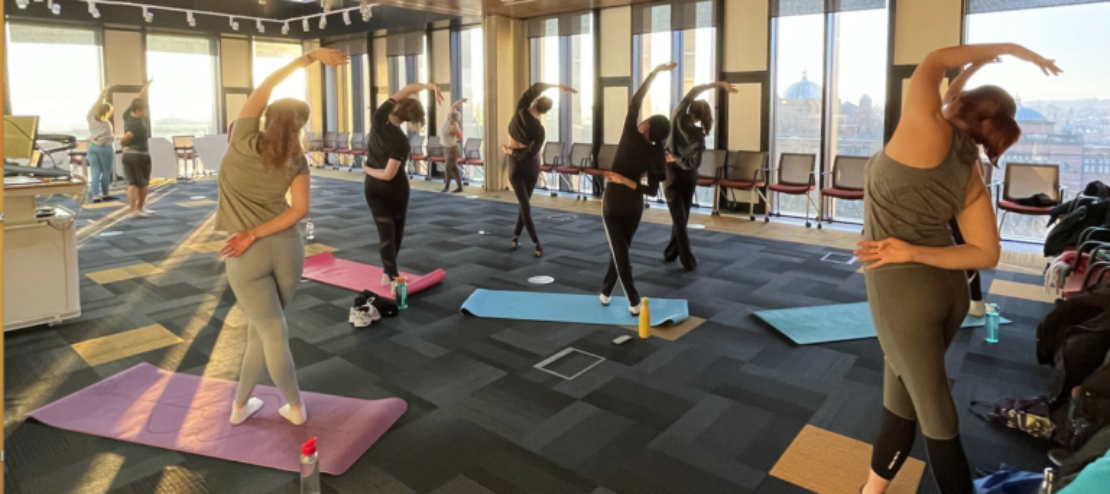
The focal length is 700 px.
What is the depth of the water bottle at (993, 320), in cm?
444.9
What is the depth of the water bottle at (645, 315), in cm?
459.0
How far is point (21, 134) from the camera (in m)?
4.699
